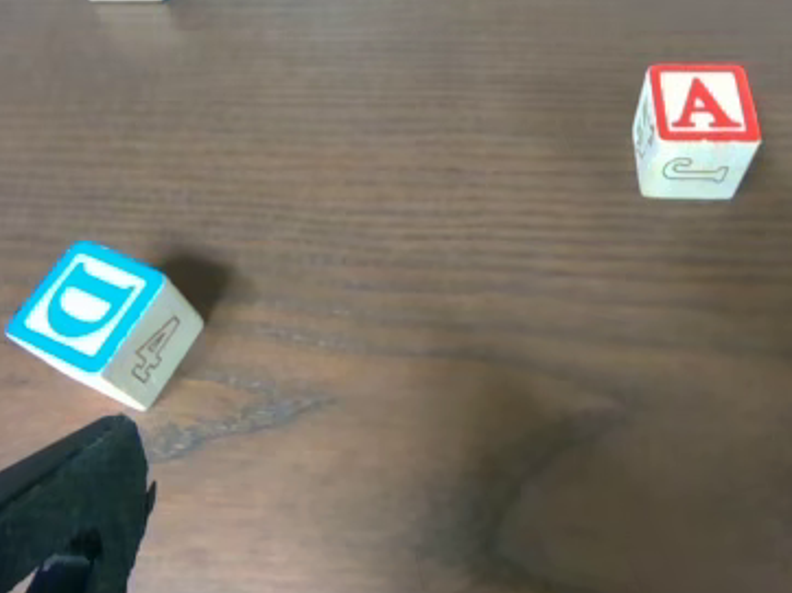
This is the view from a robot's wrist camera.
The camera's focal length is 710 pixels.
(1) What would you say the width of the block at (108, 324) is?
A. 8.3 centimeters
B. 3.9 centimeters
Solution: B.
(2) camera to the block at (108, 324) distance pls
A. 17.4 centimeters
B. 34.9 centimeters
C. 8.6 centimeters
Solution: A.
